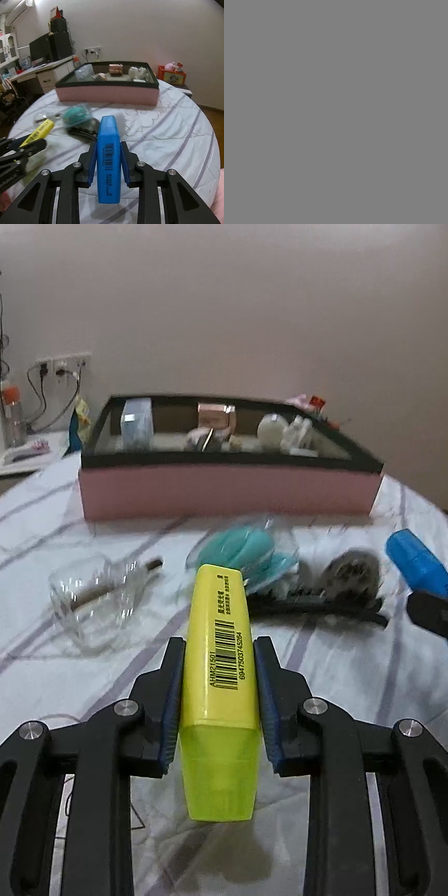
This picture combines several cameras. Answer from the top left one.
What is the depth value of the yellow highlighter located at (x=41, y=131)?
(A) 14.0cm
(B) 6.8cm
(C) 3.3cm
A
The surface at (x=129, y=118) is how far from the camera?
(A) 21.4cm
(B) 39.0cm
A
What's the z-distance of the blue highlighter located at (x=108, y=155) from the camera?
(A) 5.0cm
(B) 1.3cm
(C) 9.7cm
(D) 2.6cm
C
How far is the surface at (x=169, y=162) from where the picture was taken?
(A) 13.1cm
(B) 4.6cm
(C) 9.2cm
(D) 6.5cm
A
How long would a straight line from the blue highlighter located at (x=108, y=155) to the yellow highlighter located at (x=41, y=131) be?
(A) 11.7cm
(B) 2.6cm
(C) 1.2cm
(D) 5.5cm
A
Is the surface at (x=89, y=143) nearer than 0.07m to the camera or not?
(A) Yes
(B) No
B
